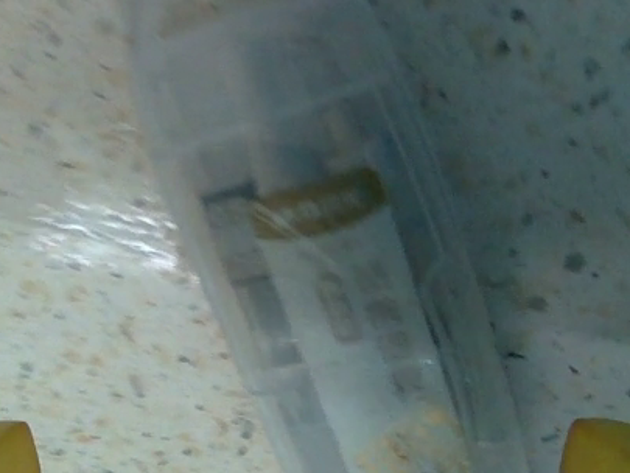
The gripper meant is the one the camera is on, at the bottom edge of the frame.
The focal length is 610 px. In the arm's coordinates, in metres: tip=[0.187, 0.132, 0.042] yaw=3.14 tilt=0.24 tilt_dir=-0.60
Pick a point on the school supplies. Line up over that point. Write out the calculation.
School supplies: pixel (327, 299)
Spot straight below the gripper: (314, 398)
Offset right in the picture ≈ 0.002 m
Offset up in the picture ≈ 0.020 m
Picture right, in the arm's axes = (cos(yaw), sin(yaw)) = (cos(3.14), sin(3.14)) = (-1.000, 0.002)
Picture up, in the arm's axes = (-sin(yaw), cos(yaw)) = (-0.002, -1.000)
Move = offset right * picture right + offset up * picture up = 0.002 * (-1.000, 0.002) + 0.020 * (-0.002, -1.000) = (-0.002, -0.020) m
New position = tip + move = (0.187, 0.132) + (-0.002, -0.020) = (0.185, 0.112) m
Distance to move = sqrt((-0.002)^2 + (-0.020)^2) = 0.02010 m
Lined up before the move (within 0.02 m)? 0.02010 >= 0.02, so no
